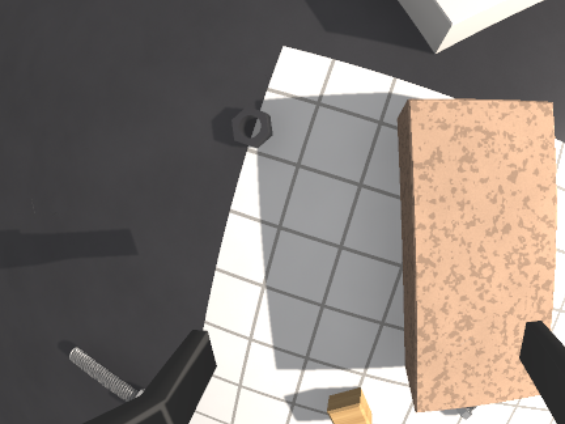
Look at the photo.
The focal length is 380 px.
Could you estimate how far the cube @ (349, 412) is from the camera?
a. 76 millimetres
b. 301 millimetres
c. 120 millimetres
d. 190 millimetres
d

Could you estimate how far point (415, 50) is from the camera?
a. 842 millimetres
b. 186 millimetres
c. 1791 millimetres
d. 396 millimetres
b

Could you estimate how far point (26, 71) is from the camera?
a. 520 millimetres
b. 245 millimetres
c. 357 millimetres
b

